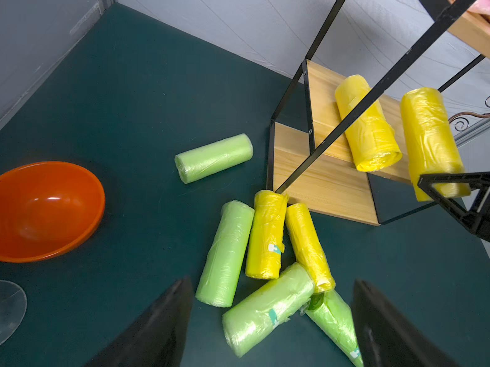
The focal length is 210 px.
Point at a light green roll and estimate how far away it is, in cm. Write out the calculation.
Location: (219, 280)
Opposite edges: (210, 249), (243, 257)
Size in pixels = sqrt((243 - 210)**2 + (257 - 249)**2) = 34 px
True size ~ 5.0 cm
Distance = focal length * true size / size in pixels = 210 * 5.0 / 34 = 30.9 cm
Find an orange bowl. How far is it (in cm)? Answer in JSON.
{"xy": [40, 205], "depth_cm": 26.2}
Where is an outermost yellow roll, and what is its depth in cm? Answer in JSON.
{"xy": [432, 151], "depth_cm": 26.4}
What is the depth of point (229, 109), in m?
0.486
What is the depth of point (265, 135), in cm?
49.4
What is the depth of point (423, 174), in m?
0.266
